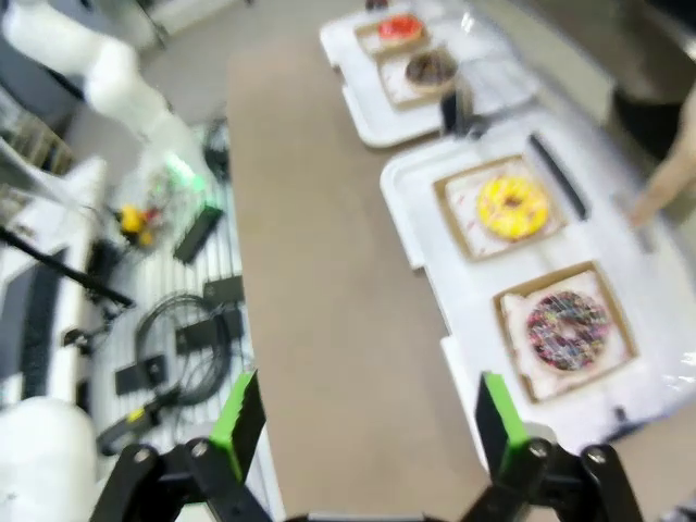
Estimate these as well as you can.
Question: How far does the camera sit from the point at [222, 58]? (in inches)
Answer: 108.5 inches

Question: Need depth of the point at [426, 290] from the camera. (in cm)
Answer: 49.0 centimeters

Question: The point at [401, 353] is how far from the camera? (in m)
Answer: 0.466 meters

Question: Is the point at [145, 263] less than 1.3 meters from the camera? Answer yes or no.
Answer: yes

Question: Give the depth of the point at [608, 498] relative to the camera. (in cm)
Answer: 6.5 centimeters

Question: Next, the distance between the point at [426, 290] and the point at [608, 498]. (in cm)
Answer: 42.8 centimeters

